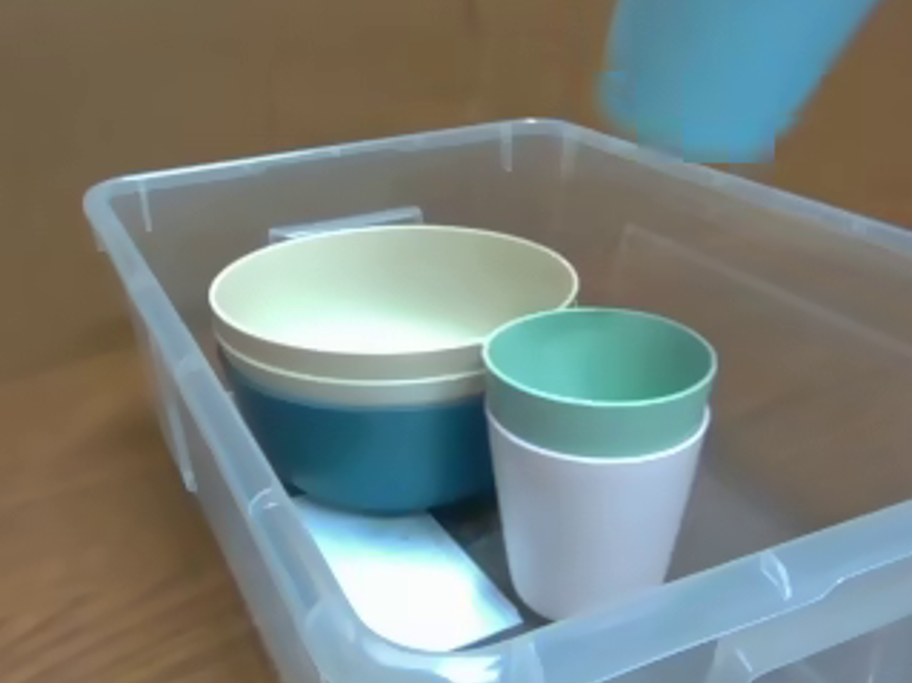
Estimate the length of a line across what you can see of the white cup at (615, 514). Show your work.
Real span ≈ 6.0 cm
Edges: (504, 517), (681, 513)
Span in the image = √((681 - 504)² + (517 - 513)²) = 177 px
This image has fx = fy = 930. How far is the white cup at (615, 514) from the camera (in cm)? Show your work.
Distance = focal length × real span / span in the image = 930 × 6.0 / 177 = 31.5 cm
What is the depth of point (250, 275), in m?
0.448
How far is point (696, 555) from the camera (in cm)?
39.2
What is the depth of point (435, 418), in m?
0.369
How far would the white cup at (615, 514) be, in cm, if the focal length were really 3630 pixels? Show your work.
Distance = focal length × real span / span in the image = 3630 × 6.0 / 177 = 123.1 cm
